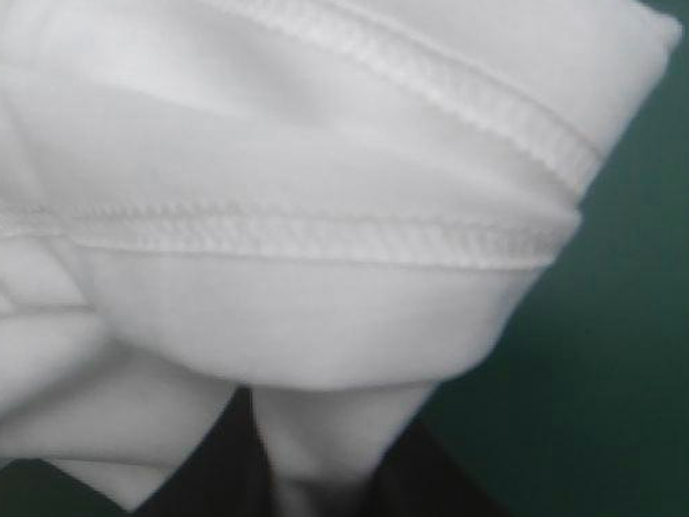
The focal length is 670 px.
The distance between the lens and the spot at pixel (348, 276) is 7.4 centimetres.
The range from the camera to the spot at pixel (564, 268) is 16.5 centimetres.
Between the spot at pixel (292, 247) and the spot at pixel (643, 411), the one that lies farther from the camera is the spot at pixel (643, 411).
